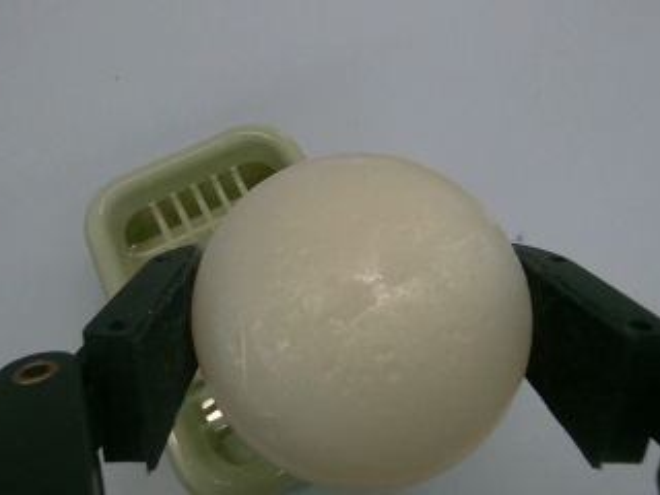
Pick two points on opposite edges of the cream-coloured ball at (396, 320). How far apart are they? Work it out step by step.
Actual span ≈ 6.1 cm
Edge pixels: (192, 320), (529, 320)
Apparent span = 529 - 192 = 337 px
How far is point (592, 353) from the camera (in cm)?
7.2
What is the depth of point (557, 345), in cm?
8.0
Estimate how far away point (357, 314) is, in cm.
7.3
